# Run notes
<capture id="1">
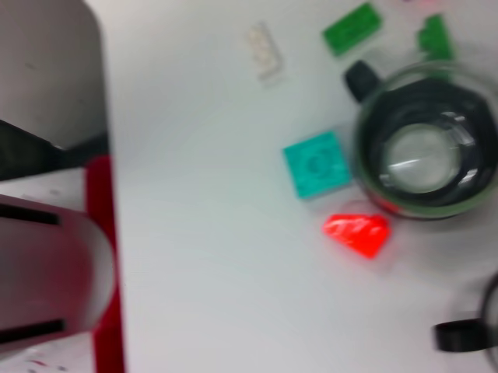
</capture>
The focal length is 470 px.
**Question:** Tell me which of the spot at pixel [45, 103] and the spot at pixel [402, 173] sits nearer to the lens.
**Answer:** The spot at pixel [402, 173]

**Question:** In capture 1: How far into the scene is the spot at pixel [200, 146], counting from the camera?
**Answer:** Around 301 millimetres

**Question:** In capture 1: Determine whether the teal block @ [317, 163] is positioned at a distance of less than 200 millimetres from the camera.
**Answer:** Nope

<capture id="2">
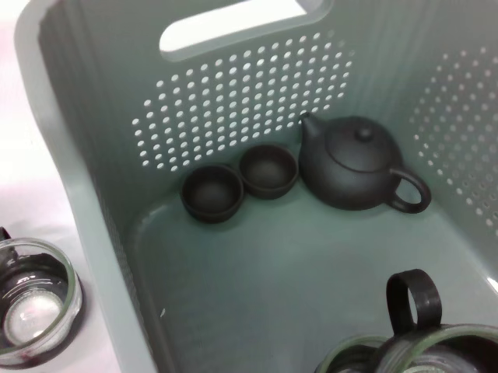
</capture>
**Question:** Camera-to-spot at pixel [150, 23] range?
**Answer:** Around 256 millimetres

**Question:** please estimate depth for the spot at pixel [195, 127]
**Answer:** Around 340 millimetres

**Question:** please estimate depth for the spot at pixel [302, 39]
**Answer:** Around 322 millimetres

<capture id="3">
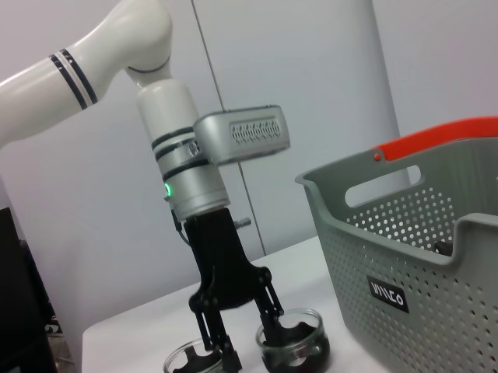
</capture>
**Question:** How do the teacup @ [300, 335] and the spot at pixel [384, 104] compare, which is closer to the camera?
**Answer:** The teacup @ [300, 335]

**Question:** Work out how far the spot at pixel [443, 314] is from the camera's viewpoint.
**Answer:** Around 346 millimetres

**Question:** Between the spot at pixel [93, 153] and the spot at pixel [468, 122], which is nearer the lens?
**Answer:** The spot at pixel [468, 122]

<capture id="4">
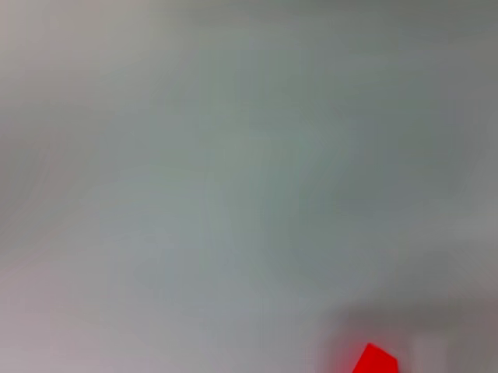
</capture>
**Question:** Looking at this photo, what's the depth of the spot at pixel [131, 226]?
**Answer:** Around 221 millimetres

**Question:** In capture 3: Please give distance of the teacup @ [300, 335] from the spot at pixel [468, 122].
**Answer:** Around 341 millimetres

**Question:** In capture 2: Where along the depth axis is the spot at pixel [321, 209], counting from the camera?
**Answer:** Around 383 millimetres

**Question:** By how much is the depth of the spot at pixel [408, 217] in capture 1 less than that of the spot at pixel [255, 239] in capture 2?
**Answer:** 95 millimetres

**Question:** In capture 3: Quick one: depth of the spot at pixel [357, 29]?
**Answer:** Around 928 millimetres

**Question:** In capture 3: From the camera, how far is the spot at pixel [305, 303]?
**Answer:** Around 670 millimetres

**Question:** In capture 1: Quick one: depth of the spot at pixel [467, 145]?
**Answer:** Around 262 millimetres

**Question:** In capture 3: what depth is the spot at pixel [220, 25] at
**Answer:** Around 862 millimetres

